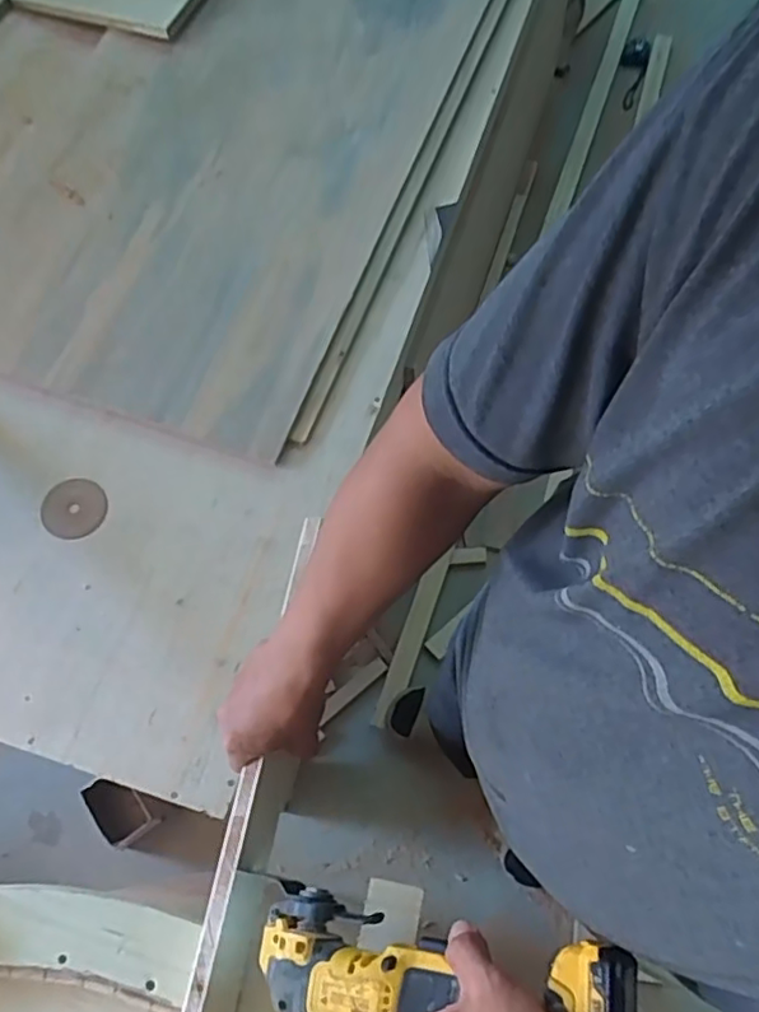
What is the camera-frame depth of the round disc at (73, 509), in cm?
103.7
